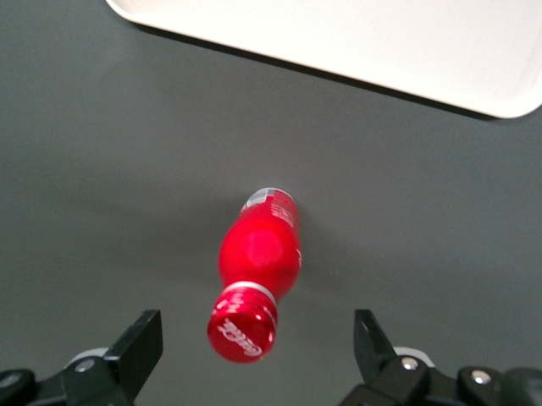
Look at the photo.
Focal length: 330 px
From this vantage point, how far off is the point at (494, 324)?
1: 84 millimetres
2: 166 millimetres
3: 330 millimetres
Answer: 3: 330 millimetres
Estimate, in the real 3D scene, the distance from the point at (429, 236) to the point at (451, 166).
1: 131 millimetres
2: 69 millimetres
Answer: 2: 69 millimetres
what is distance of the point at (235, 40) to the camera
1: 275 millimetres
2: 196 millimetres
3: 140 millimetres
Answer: 1: 275 millimetres
